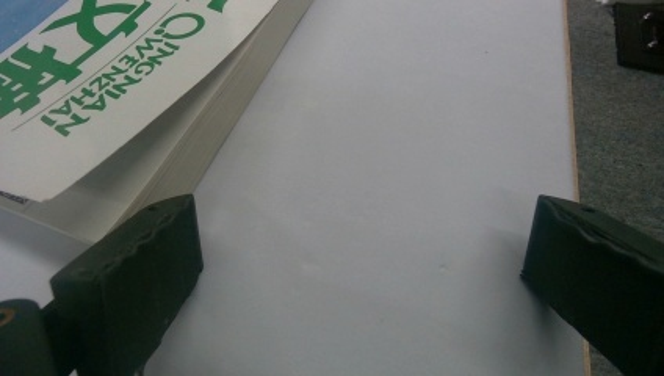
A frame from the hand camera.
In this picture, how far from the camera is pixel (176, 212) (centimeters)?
7.4 cm
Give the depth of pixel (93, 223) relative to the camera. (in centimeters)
8.6 cm
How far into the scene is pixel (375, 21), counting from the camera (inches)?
5.8 in
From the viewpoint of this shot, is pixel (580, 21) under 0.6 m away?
No
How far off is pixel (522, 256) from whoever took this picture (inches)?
3.9 in
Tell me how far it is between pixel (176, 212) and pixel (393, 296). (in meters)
0.061 m
